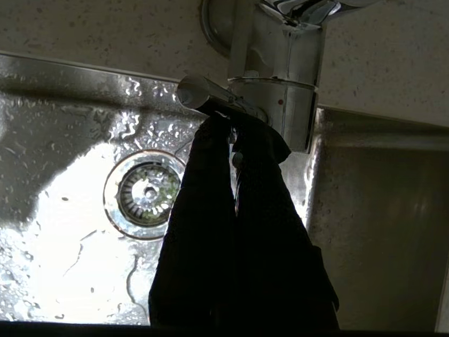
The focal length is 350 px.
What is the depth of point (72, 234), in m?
0.43
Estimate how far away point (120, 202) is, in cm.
43.8
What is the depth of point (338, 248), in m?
0.47
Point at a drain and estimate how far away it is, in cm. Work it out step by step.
Position in the image: (143, 181)
Opposite edges: (126, 234), (153, 150)
Apparent size = √((153 - 126)² + (234 - 150)²) = 88 px
Real size ≈ 11.2 cm
Depth = focal length · real size / apparent size = 350 · 11.2 / 88 = 44.5 cm
